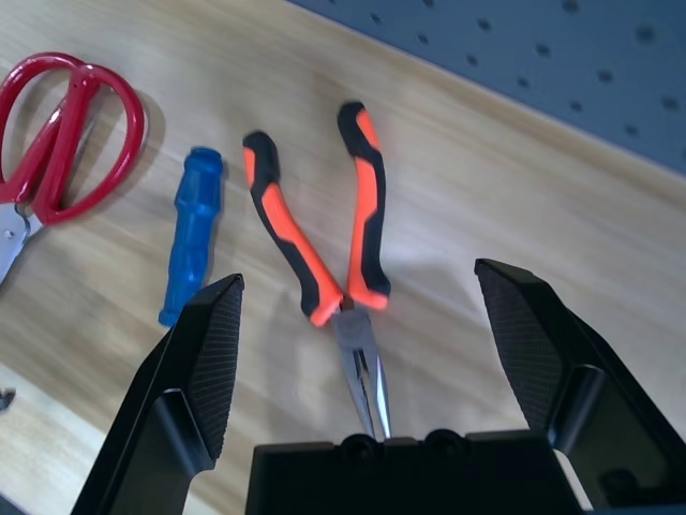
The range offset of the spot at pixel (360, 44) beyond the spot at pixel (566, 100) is 1.1 inches.
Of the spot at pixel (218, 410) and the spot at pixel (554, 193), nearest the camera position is the spot at pixel (218, 410).
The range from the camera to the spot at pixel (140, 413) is 2.9 inches.
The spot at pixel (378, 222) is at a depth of 7.2 inches.
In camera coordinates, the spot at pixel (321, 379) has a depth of 7.6 inches.
